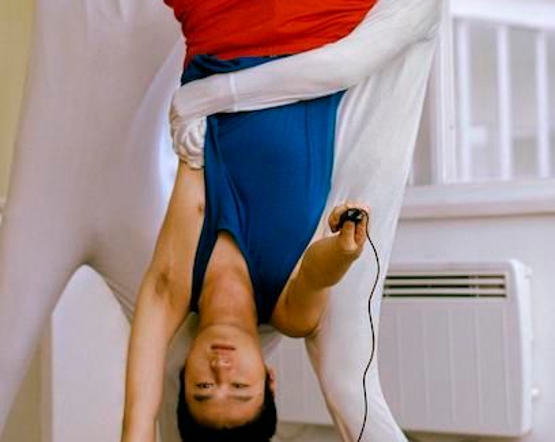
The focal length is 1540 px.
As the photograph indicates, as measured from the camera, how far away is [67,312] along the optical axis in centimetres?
511

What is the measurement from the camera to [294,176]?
9.85 ft

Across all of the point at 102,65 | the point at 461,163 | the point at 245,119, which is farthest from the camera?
the point at 461,163

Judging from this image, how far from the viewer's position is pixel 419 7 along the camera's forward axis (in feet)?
10.0

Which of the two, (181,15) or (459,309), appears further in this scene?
(459,309)

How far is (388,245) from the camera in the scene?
10.4ft

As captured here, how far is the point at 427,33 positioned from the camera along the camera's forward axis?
10.3ft

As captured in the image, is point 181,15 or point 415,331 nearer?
point 181,15

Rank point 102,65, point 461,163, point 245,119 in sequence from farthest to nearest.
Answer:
1. point 461,163
2. point 102,65
3. point 245,119

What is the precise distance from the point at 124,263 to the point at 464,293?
1.03 metres

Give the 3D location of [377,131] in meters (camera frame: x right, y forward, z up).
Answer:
(0.20, 3.14, 0.18)

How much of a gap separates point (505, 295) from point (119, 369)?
63.1 inches

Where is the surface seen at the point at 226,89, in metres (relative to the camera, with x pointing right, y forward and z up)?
(-0.10, 2.96, 0.25)

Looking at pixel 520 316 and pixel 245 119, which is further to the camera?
pixel 520 316

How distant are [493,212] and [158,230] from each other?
1.06 m

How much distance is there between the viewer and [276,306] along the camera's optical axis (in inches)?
120

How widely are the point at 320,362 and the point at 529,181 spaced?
1.45 metres

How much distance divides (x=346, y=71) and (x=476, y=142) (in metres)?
1.64

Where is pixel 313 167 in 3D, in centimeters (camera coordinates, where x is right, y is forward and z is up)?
(7, 303, 10)

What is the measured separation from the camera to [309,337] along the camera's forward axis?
313 centimetres

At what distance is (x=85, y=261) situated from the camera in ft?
12.2

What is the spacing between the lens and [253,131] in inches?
117

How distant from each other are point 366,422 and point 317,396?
1527 mm
